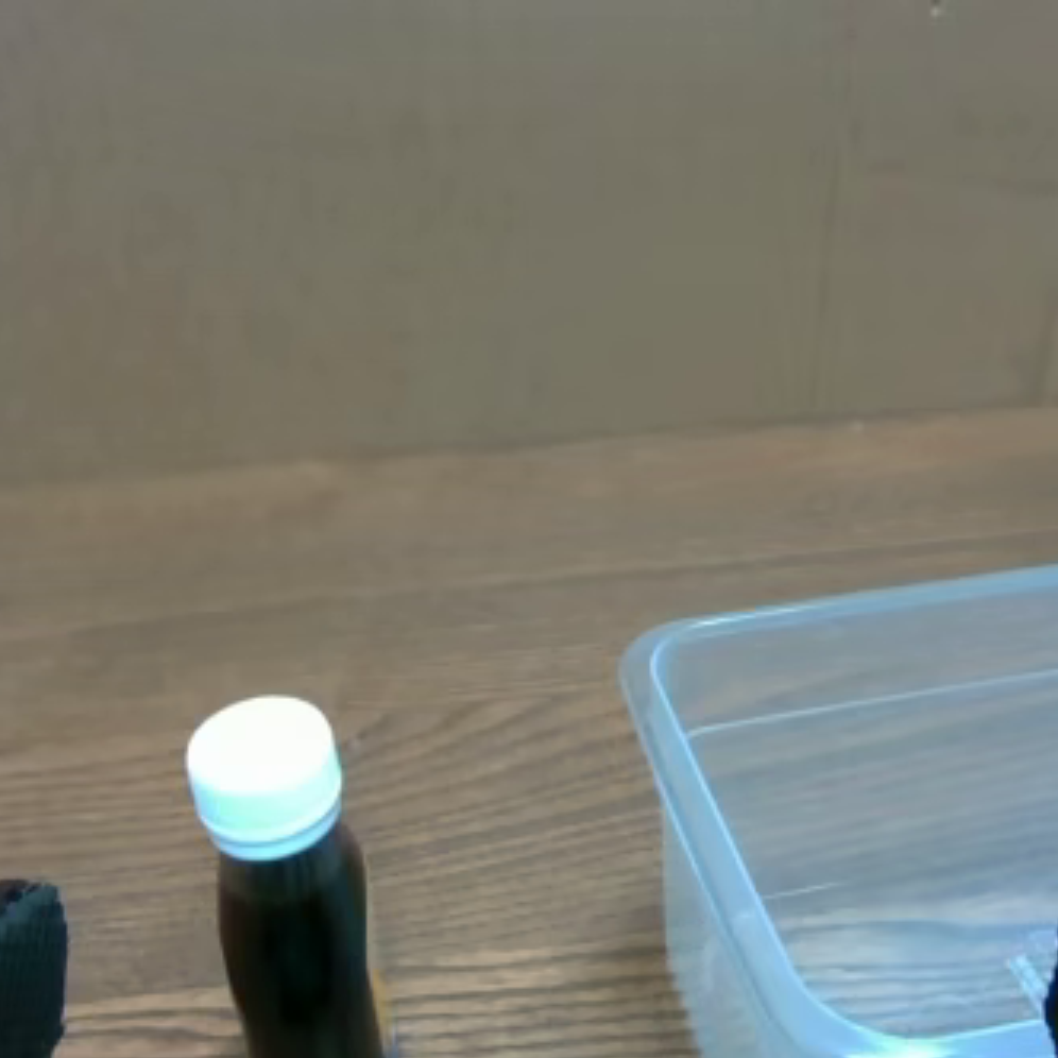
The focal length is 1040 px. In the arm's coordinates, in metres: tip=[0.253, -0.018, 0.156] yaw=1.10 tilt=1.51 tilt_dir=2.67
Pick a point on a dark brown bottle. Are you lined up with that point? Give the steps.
Dark brown bottle: pixel (266, 760)
Going straight down, the gripper lands: below the image
Offset right in the image ≈ -0.059 m
Offset up in the image ≈ 0.096 m
Image right, in the arm's axes = (cos(yaw), sin(yaw)) = (cos(1.10), sin(1.10)) = (0.454, 0.891)
Image up, in the arm's axes = (-sin(yaw), cos(yaw)) = (-0.891, 0.454)
Move = offset right * image right + offset up * image up = -0.059 * (0.454, 0.891) + 0.096 * (-0.891, 0.454) = (-0.112, -0.009) m
New position = tip + move = (0.253, -0.018) + (-0.112, -0.009) = (0.141, -0.027) m
Distance to move = sqrt((-0.112)^2 + (-0.009)^2) = 0.112 m
Lined up (within 0.02 m)? 0.112 >= 0.02, so no
